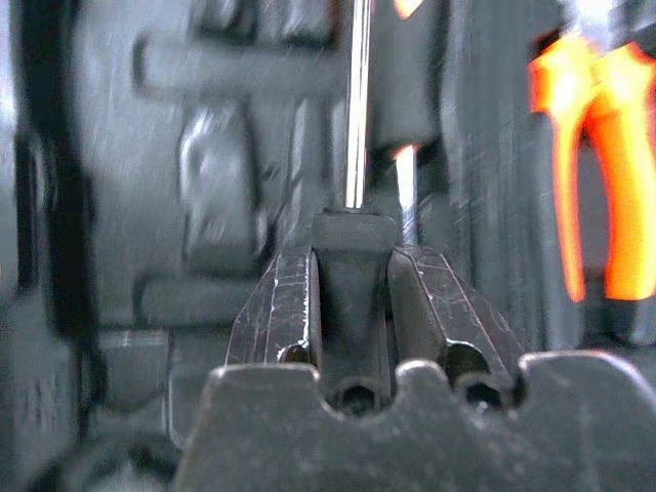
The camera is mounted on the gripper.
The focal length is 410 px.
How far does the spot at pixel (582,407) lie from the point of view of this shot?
approximately 4.4 centimeters

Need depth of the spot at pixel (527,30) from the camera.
approximately 11.6 centimeters

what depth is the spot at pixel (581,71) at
approximately 11.9 centimeters

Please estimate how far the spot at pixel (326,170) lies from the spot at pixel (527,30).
approximately 7.2 centimeters

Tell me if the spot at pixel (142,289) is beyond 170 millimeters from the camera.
no

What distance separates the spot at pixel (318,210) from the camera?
approximately 10.4 centimeters

